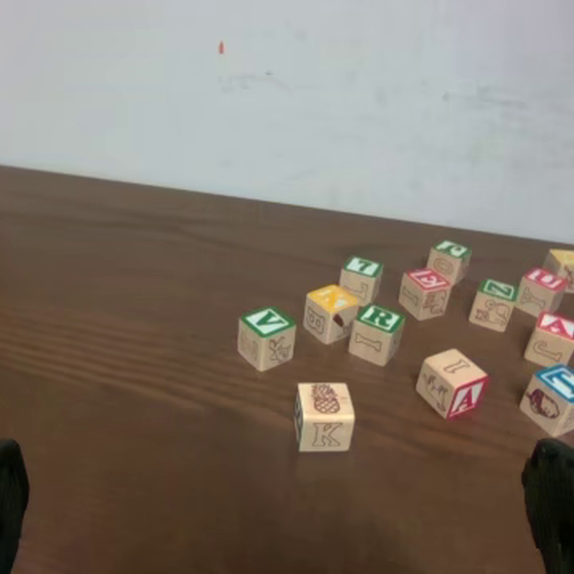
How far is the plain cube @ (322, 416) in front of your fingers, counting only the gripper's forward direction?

~16.1 cm

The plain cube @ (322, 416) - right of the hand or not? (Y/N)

Y

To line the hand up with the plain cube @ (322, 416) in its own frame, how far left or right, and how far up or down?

right by 3.0 cm / down by 12.3 cm

